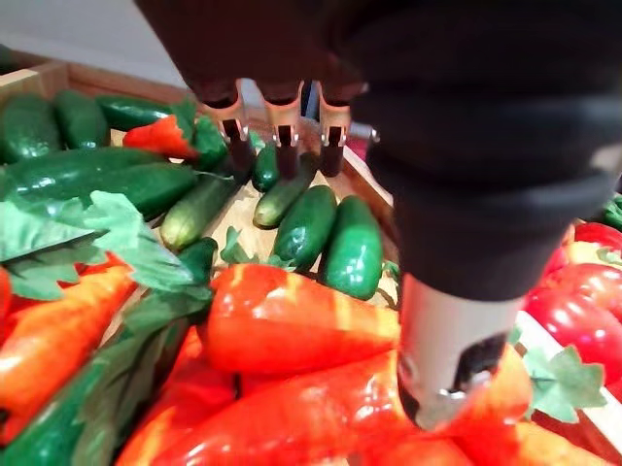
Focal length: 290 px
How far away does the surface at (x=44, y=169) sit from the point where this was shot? Roughly 22.5 cm
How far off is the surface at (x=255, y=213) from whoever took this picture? Roughly 29.1 cm
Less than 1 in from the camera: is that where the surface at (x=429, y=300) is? Nope
